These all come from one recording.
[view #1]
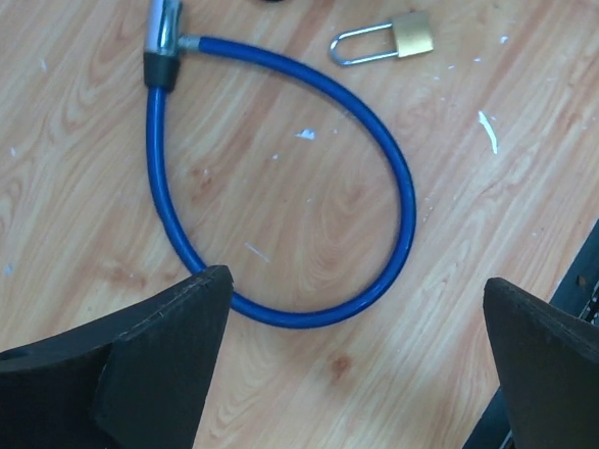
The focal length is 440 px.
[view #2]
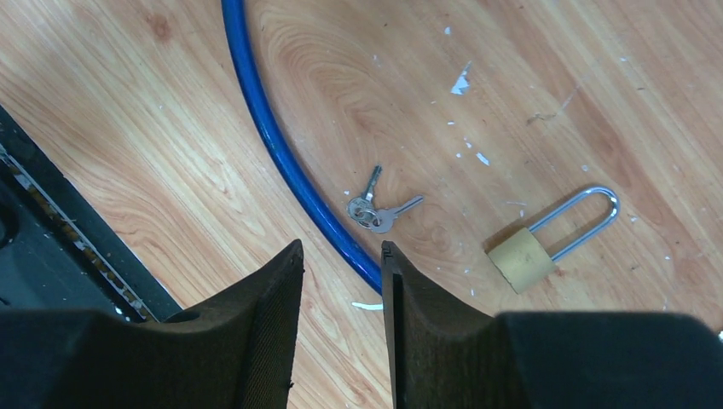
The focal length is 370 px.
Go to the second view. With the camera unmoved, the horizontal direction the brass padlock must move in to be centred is left.
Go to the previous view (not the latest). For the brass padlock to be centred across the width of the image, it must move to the left.
